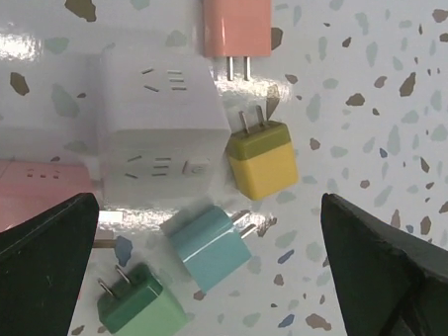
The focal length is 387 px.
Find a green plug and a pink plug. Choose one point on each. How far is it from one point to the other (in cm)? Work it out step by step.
Green plug: at (141, 312), depth ≈ 24.0 cm
Pink plug: at (238, 24), depth ≈ 24.0 cm
Offset across the image ≈ 19.0 cm
Depth offset = 24.0 - 24.0 = 0.0 cm
Total distance = √(offset across the image² + depth offset²) = √(19.0² + 0.0²) = 19.0 cm
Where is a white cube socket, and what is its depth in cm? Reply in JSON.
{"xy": [159, 118], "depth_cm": 17.9}
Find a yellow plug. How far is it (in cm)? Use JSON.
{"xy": [262, 166], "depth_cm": 26.0}
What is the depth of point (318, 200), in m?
0.315
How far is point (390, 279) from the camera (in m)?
0.086
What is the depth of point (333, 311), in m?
0.337
